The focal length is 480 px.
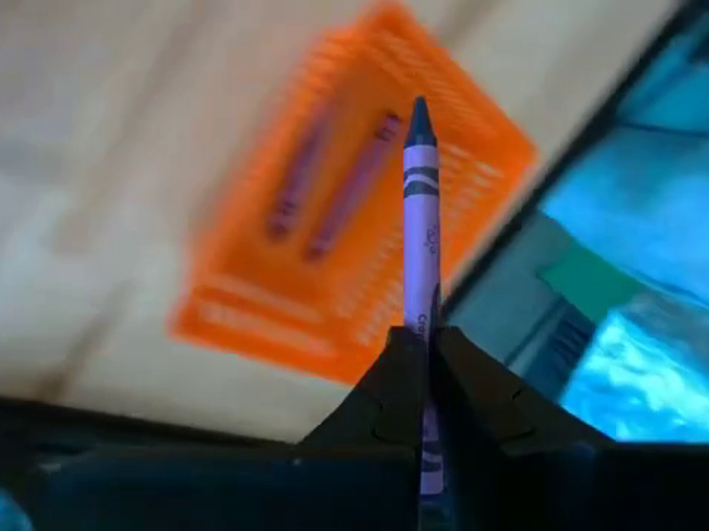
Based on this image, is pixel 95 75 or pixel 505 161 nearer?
pixel 95 75

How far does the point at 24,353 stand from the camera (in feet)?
0.772

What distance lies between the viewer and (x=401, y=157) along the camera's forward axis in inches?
10.30

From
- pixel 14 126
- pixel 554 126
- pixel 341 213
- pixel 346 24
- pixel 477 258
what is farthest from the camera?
pixel 477 258

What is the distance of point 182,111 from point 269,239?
7.6cm

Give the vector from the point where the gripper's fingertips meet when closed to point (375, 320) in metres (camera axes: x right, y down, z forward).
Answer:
(-0.005, 0.010, 0.154)

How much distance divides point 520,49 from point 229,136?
164 mm

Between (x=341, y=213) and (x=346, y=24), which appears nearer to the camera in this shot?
(x=346, y=24)

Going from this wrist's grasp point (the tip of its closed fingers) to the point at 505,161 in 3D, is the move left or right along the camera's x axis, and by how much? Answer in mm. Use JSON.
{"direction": "right", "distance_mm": 57}

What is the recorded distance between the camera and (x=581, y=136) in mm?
311

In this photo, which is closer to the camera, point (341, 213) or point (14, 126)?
point (14, 126)

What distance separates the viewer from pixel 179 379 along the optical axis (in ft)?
0.919

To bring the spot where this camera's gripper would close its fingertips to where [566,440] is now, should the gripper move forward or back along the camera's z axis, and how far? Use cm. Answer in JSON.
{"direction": "back", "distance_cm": 5.1}

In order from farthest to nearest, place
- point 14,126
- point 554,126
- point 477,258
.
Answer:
point 477,258
point 554,126
point 14,126

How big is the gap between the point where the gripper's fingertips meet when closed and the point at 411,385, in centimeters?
3.4

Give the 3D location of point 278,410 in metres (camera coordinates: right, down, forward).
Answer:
(-0.051, 0.099, 0.327)

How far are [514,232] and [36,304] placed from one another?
28.2 cm

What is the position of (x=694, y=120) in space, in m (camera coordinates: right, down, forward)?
(0.216, -0.092, 0.289)

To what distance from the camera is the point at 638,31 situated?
28.5 cm

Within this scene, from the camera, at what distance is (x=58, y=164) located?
20.0 centimetres

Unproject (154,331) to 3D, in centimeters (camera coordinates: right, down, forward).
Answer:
(-10.5, 3.5, 25.8)

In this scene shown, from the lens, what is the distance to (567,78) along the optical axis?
282 mm

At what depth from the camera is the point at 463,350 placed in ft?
0.295

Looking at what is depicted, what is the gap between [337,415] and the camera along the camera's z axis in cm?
6.7

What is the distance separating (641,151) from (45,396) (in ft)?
1.259

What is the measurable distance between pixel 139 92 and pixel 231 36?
4.4 centimetres

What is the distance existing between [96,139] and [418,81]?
0.142 m
